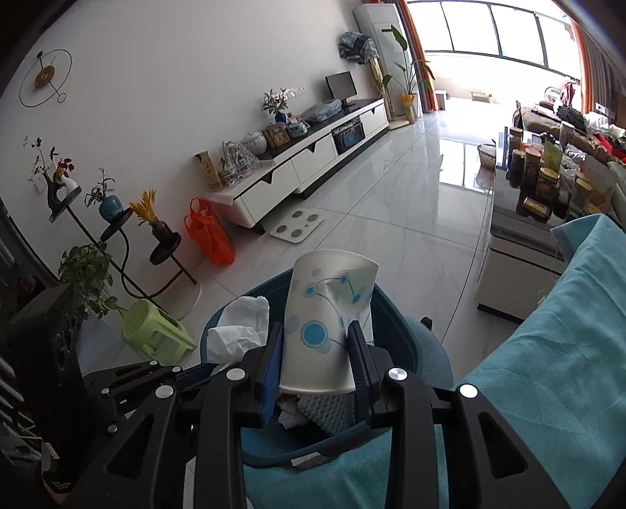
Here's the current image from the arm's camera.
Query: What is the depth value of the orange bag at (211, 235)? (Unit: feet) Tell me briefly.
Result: Approximately 4.2 feet.
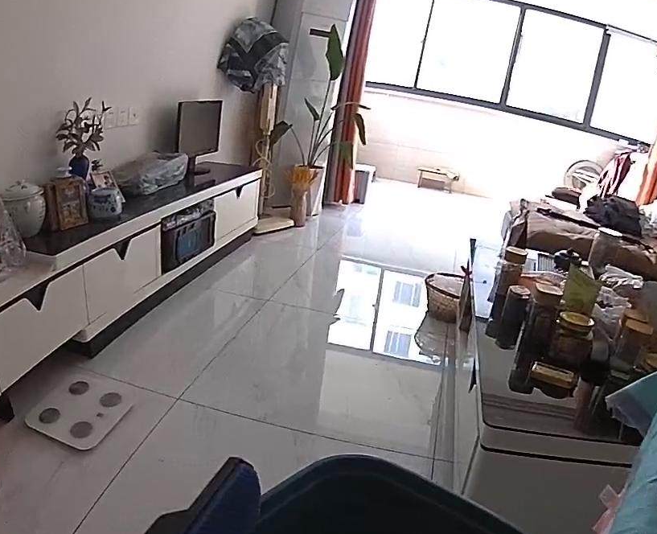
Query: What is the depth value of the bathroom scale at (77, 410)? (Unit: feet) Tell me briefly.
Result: Approximately 4.3 feet.
